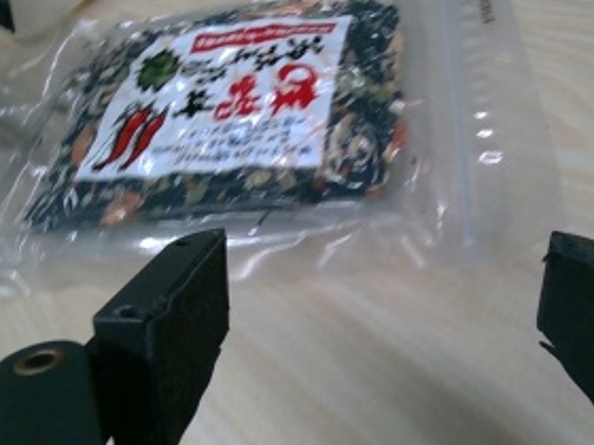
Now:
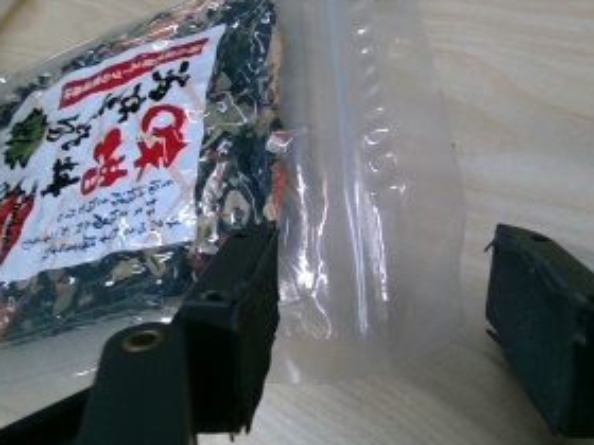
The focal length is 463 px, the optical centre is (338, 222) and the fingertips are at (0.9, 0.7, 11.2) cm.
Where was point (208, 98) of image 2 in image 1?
[339, 66]
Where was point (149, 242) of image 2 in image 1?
[281, 162]
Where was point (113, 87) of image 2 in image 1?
[246, 45]
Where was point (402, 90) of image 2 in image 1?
[502, 88]
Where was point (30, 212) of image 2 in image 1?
[161, 127]
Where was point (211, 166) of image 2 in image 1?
[339, 115]
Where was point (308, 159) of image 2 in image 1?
[424, 122]
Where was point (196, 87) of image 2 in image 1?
[329, 56]
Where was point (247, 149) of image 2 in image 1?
[370, 108]
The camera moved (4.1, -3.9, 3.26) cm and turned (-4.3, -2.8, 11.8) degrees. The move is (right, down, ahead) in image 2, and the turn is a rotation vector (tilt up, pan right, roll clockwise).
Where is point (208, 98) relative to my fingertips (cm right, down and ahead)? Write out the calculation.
Match in image 1: (339, 66)
Lens distortion: small
Without the rotation = (339, 66) rotated by (4.3, 2.8, -11.8) degrees = (325, 27)
Parallax in x = 325 − 208 = 117 px
Pixels from centre = 325 − 338 = -13 px
Depth = (focal length × move right − pixels from centre × move ahead) ÷ parallax = (463 × 4.1 − (-13) × 3.26) ÷ 117 = (1898.3 − (-42.38)) ÷ 117 = 1940.68 ÷ 117 = 16.6 cm
Right of the camera = (x − centre x) × depth ÷ focal length = (208 − 338) × 16.6 ÷ 463 = -4.7 cm
Down from the camera = (y − centre y) × depth ÷ focal length = (98 − 222) × 16.6 ÷ 463 = -4.4 cm
Offset = (right, down, depth) − fingertips = (-4.7, -4.4, 16.6) − (0.9, 0.7, 11.2) = (-5.6, -5.1, 5.4) cm
Between the fingers? no
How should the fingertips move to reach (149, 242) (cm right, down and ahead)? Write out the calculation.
Match in image 1: (281, 162)
Lens distortion: small
Without the rotation = (281, 162) rotated by (4.3, 2.8, -11.8) degrees = (288, 138)
Parallax in x = 288 − 149 = 139 px
Pixels from centre = 288 − 338 = -50 px
Depth = (focal length × move right − pixels from centre × move ahead) ÷ parallax = (463 × 4.1 − (-50) × 3.26) ÷ 139 = (1898.3 − (-163)) ÷ 139 = 2061.3 ÷ 139 = 14.8 cm
Right of the camera = (x − centre x) × depth ÷ focal length = (149 − 338) × 14.8 ÷ 463 = -6.0 cm
Down from the camera = (y − centre y) × depth ÷ focal length = (242 − 222) × 14.8 ÷ 463 = 0.6 cm
Offset = (right, down, depth) − fingertips = (-6.0, 0.6, 14.8) − (0.9, 0.7, 11.2) = (-6.9, -0.1, 3.6) cm
Between the fingers? no
